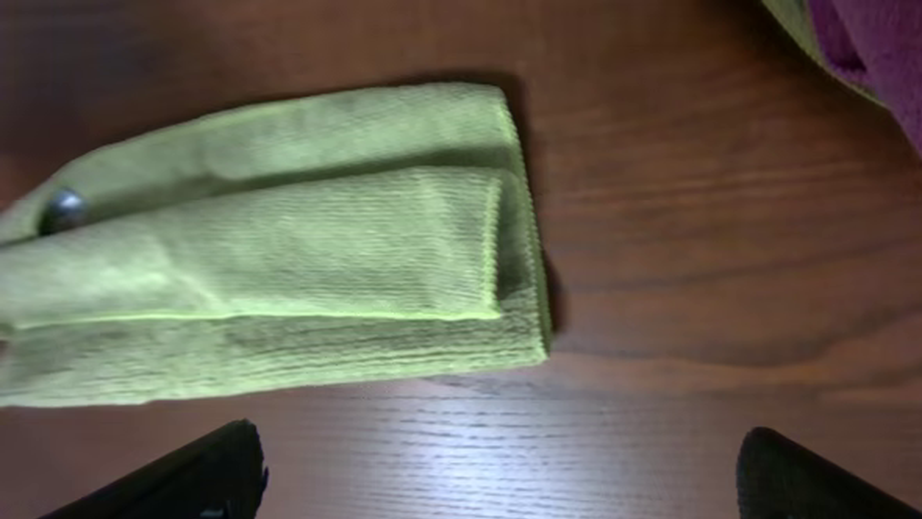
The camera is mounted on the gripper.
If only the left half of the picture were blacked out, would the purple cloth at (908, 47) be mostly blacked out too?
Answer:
no
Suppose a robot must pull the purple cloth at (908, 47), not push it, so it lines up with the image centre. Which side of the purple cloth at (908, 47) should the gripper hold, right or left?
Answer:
left
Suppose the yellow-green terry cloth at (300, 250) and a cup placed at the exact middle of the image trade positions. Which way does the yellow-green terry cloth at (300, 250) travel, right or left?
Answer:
right
